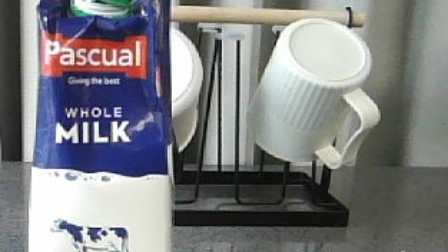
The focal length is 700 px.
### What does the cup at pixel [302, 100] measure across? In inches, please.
Approx. 3.7 inches.

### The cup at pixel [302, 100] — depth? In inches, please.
Approx. 21.4 inches.

